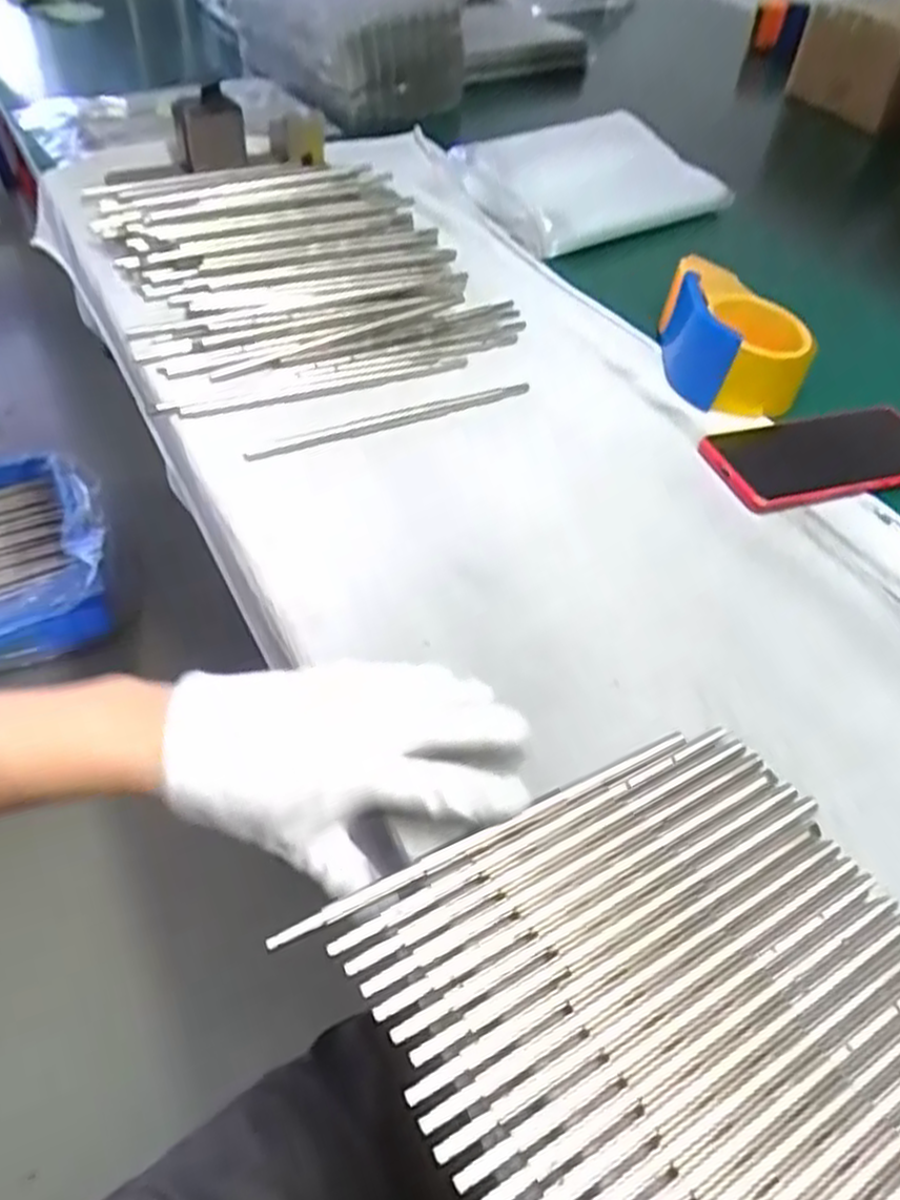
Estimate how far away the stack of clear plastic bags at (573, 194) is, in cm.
82.5
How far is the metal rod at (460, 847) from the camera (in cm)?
36.9
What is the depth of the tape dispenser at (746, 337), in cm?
63.1
